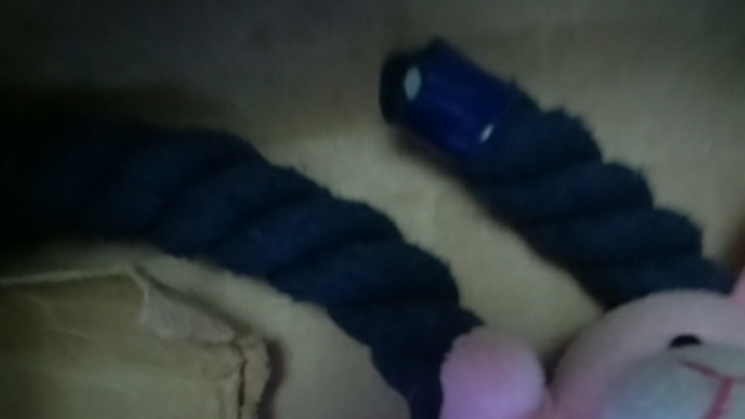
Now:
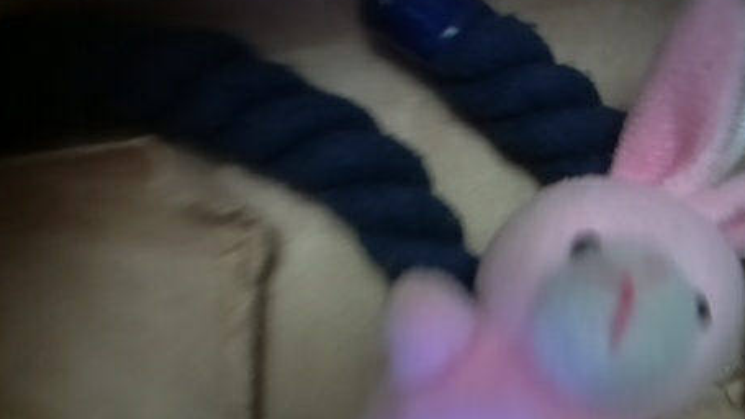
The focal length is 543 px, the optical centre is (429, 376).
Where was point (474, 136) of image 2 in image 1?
[508, 237]
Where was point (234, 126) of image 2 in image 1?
[233, 241]
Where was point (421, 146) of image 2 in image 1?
[448, 249]
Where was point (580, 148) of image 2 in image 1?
[634, 255]
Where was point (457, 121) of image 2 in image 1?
[489, 221]
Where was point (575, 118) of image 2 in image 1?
[629, 225]
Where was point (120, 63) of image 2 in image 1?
[95, 166]
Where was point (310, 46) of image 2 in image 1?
[320, 139]
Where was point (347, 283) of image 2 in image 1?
[363, 404]
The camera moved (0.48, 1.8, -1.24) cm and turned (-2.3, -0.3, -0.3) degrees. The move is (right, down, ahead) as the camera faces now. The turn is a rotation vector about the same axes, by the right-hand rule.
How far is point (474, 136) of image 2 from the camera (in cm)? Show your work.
Same point in image 1: (508, 237)
Lens distortion: small
Without the rotation = (508, 237) rotated by (2.3, 0.3, 0.3) degrees = (513, 214)
Disparity in y = 214 − 136 = 78 px
Pixels from centre = 214 − 376 = -162 px
Depth = (focal length × move down − pixels from centre × move ahead) ÷ disparity = (543 × 1.8 − (-162) × (-1.24)) ÷ 78 = (977.4 − 200.88) ÷ 78 = 776.52 ÷ 78 = 10.0 cm
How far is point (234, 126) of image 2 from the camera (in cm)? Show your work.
Same point in image 1: (233, 241)
Lens distortion: small
Without the rotation = (233, 241) rotated by (2.3, 0.3, 0.3) degrees = (235, 217)
Disparity in y = 217 − 126 = 91 px
Pixels from centre = 217 − 376 = -159 px
Depth = (focal length × move down − pixels from centre × move ahead) ÷ disparity = (543 × 1.8 − (-159) × (-1.24)) ÷ 91 = (977.4 − 197.16) ÷ 91 = 780.24 ÷ 91 = 8.6 cm
